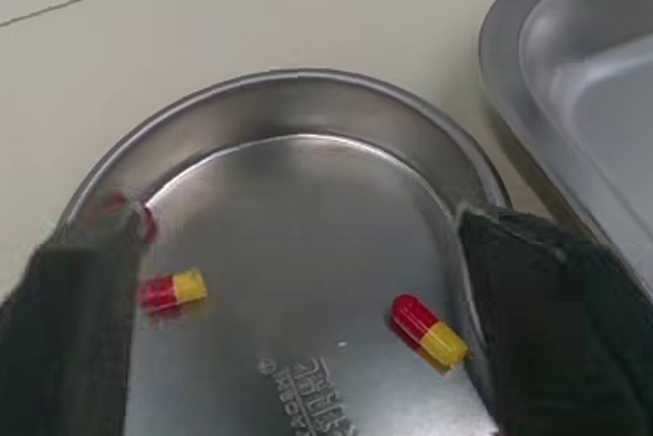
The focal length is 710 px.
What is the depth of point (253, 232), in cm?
18.6
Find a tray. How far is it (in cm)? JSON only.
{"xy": [309, 189], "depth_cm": 19.0}
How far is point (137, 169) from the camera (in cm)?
18.2
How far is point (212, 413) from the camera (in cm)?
16.3
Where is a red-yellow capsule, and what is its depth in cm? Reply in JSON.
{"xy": [413, 318], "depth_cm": 16.4}
